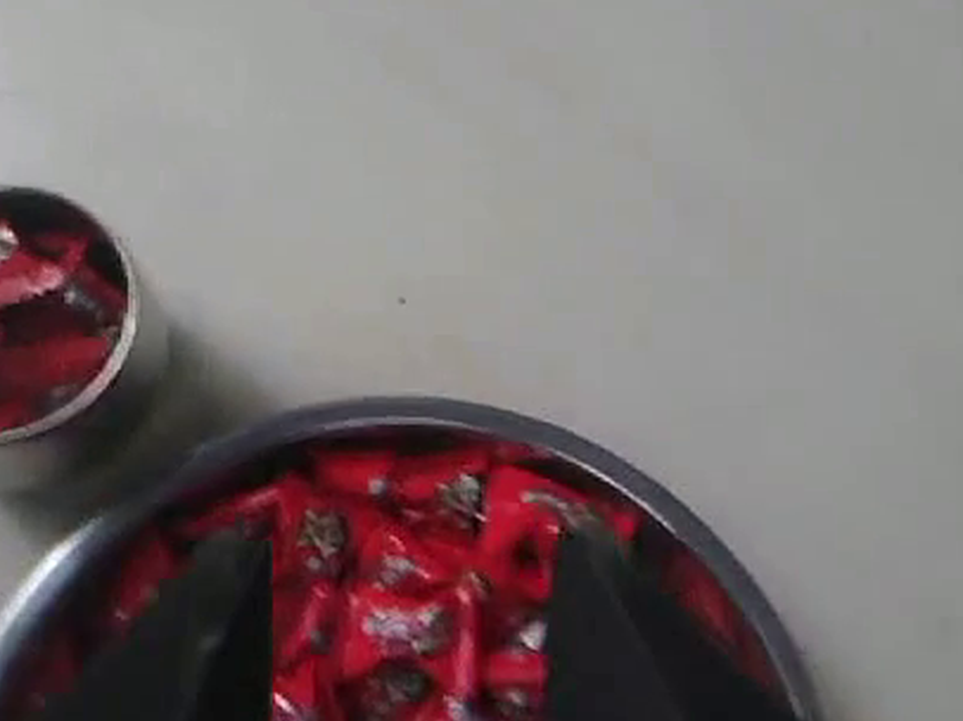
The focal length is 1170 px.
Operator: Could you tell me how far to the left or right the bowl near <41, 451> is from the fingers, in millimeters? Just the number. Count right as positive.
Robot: -90
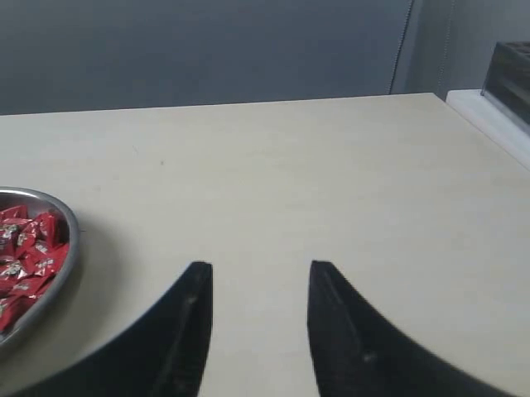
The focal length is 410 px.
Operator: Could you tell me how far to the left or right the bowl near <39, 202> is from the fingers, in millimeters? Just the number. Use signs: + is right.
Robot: -215
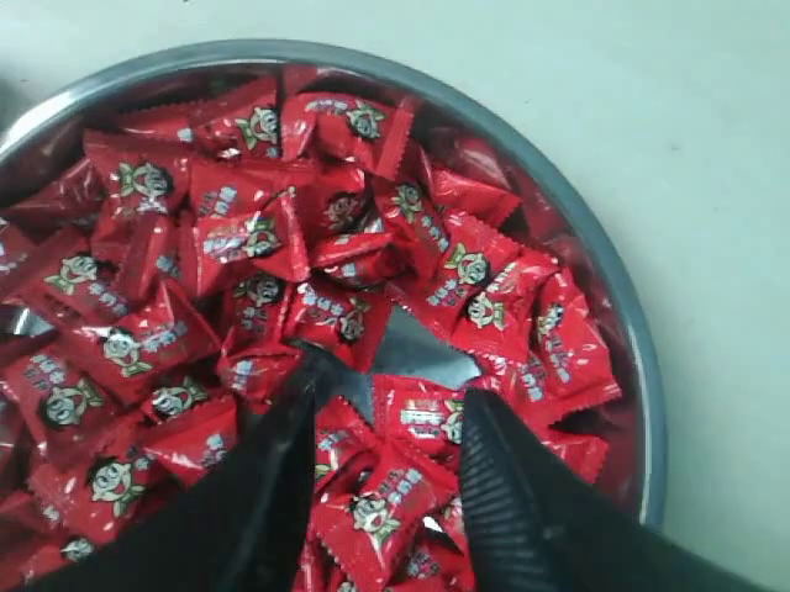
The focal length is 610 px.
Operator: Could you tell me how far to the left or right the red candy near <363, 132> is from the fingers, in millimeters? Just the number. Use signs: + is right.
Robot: -8
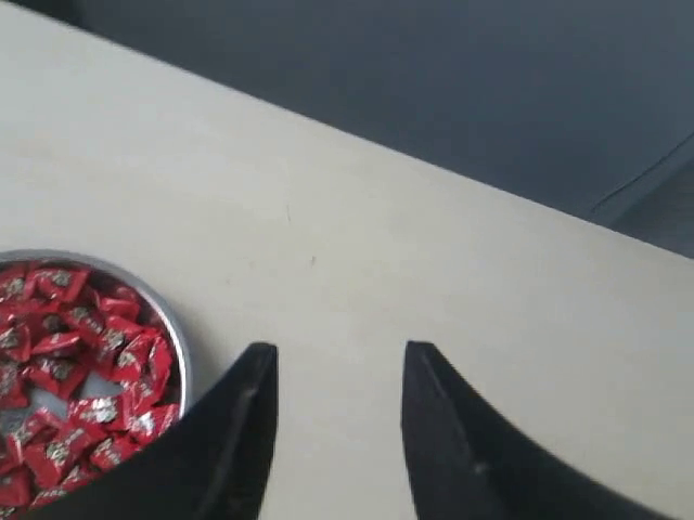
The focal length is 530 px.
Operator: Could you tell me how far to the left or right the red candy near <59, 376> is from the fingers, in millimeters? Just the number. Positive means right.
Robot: -204
